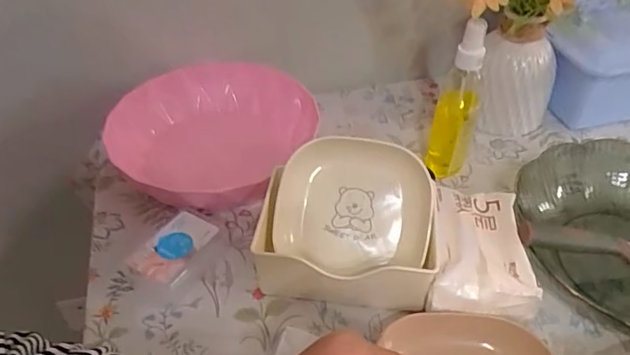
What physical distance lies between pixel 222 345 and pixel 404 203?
21.1cm

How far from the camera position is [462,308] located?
0.422 metres

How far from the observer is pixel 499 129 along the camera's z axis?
2.115 feet

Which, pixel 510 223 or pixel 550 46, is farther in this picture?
pixel 550 46

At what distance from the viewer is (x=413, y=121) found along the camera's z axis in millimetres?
678

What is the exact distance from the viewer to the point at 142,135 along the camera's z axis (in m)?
0.622

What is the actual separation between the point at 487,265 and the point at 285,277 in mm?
173

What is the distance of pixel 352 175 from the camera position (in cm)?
49.5

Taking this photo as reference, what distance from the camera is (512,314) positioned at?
1.374 ft

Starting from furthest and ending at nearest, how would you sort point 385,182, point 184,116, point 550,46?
point 184,116 > point 550,46 > point 385,182

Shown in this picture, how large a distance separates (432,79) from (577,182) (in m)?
0.255

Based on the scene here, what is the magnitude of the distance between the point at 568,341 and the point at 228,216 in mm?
350

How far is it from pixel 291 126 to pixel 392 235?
0.226m

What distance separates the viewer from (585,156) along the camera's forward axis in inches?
22.76

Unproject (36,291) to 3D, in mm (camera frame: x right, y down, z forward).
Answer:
(-426, 174, 780)

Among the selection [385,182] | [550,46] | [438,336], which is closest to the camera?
[438,336]

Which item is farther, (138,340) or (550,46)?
(550,46)

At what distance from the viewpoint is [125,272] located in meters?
0.495

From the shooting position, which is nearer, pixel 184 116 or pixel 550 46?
pixel 550 46

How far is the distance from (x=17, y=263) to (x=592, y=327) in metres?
0.765

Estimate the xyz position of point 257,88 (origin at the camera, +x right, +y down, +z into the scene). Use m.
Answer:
(-0.076, -0.118, 0.673)

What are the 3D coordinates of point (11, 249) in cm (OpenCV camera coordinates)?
(-45.5, 10.7, 76.3)

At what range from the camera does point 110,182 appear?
0.592 meters
